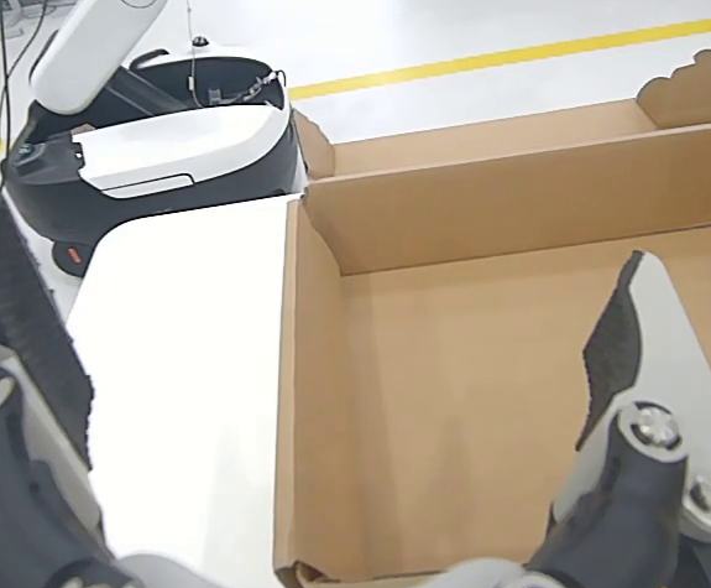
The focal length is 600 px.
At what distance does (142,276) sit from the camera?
42.1cm

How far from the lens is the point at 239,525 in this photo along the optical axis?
11.80 inches

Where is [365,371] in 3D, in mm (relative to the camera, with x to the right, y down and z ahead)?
(5, 43, 336)

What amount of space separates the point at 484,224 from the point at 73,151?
1.216m

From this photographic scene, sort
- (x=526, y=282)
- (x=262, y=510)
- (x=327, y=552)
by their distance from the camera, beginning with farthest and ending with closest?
(x=526, y=282) > (x=262, y=510) > (x=327, y=552)

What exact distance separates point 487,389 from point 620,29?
7.229 ft

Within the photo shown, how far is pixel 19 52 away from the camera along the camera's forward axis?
268.4 cm

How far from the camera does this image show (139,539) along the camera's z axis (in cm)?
29.9

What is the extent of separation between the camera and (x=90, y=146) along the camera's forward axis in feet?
4.284

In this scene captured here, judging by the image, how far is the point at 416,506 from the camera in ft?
0.923

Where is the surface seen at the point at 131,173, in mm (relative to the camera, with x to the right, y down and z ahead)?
(-482, -256, 1224)

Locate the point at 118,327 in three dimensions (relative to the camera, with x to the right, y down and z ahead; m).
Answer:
(-0.159, 0.023, 0.391)

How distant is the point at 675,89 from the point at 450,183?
27.8cm

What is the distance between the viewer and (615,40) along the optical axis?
6.617ft

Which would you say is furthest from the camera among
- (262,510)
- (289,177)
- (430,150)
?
(289,177)

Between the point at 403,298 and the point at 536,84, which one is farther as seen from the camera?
the point at 536,84

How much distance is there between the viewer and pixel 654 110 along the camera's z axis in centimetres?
54.8

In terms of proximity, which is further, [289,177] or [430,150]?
[289,177]

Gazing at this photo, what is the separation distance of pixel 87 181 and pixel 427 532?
1192 millimetres

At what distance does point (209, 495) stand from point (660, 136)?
32.5 centimetres

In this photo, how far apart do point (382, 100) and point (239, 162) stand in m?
0.842

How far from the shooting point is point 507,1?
7.616 feet
